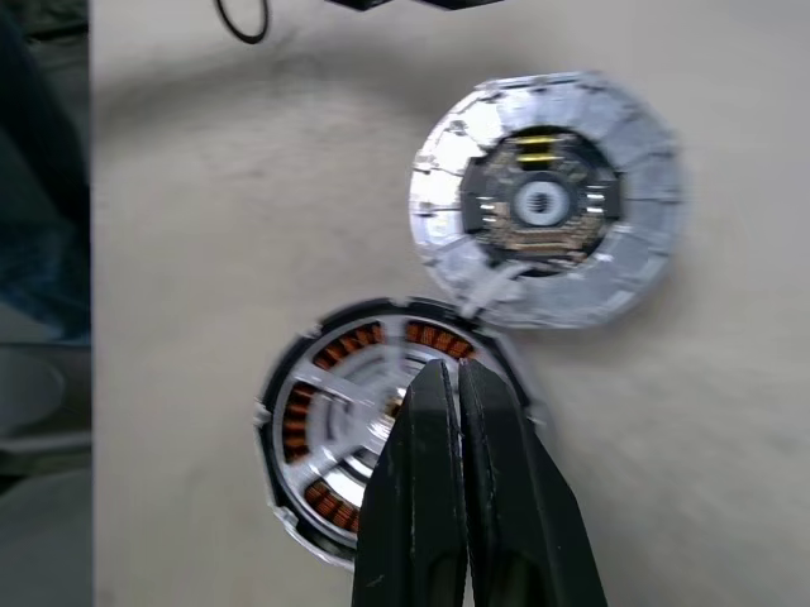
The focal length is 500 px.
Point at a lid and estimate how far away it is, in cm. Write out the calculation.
Pixel: (547, 209)
Edges: (410, 199), (681, 199)
Apparent size = 681 - 410 = 271 px
Real size ≈ 8.2 cm
Distance = focal length · real size / apparent size = 500 · 8.2 / 271 = 15.1 cm
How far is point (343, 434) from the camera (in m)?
0.146
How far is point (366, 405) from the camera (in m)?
0.149
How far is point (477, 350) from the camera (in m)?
0.149
